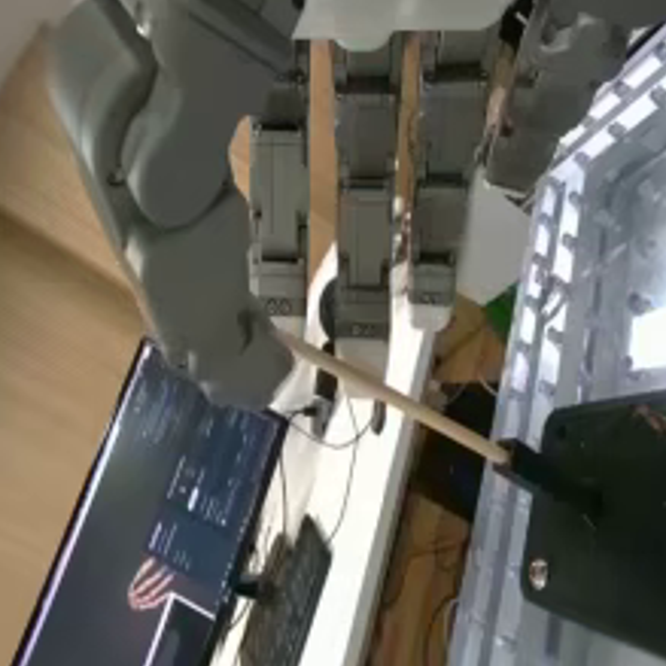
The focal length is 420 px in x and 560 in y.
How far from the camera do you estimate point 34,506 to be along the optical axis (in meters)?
2.21

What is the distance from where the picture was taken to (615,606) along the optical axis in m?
0.15

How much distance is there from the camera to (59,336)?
2.36m

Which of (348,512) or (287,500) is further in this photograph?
(287,500)

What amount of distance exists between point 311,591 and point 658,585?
0.55 meters

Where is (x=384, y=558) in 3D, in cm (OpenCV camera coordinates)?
(6.6, 21.7, 53.2)

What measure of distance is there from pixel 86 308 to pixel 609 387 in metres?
2.71

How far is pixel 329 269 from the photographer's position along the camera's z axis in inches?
42.36

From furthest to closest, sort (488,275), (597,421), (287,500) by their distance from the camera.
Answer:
(287,500) > (488,275) > (597,421)

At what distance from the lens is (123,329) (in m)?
2.46

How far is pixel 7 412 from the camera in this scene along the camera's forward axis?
2.24 meters

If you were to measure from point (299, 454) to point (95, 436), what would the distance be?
180.9 centimetres

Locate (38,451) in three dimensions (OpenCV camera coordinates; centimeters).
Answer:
(-158.5, 48.1, 224.7)

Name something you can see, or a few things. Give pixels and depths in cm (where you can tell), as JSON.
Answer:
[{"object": "black block", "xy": [609, 524], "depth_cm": 16.0}, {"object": "chopstick", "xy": [402, 399]}]

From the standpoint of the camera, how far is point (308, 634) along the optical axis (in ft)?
1.98

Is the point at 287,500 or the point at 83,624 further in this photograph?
the point at 287,500

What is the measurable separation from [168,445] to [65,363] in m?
1.92

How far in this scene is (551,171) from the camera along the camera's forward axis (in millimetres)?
309
